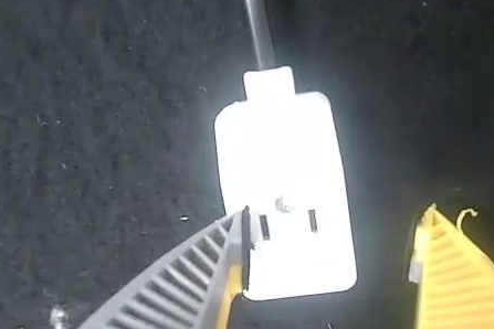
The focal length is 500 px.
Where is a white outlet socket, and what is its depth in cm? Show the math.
Pixel: (282, 186)
Edges: (265, 70), (299, 295)
Size in the image = √((299 - 265)² + (295 - 70)²) = 228 px
Actual size ≈ 5.8 cm
Depth = focal length × actual size / size in the image = 500 × 5.8 / 228 = 12.7 cm
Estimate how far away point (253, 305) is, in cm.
15.4
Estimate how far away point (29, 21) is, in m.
0.137
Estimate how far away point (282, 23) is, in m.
0.135
